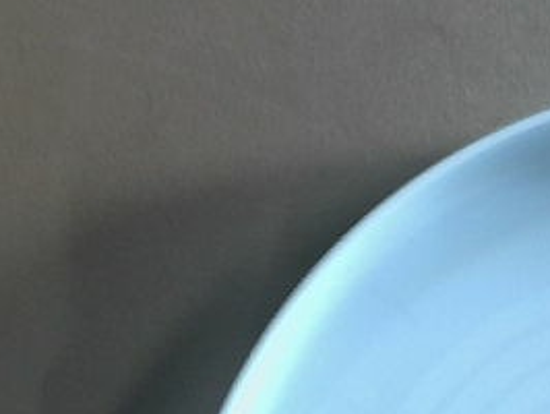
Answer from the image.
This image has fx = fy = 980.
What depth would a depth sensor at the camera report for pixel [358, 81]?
18.8 cm
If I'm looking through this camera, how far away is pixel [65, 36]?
17.3 cm
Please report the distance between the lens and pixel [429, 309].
18.8 cm
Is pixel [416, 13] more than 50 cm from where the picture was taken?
nope
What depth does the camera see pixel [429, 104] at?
19.2 cm
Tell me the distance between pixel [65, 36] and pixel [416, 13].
6.7 cm
